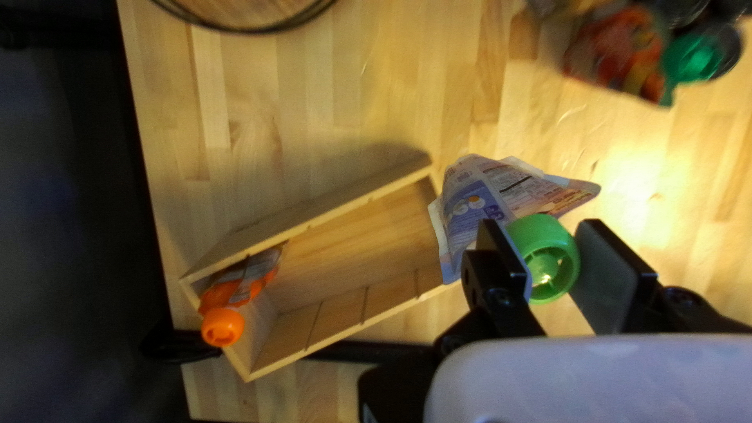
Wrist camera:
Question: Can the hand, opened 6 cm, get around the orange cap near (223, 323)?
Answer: yep

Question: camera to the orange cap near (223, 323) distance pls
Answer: 32.3 cm

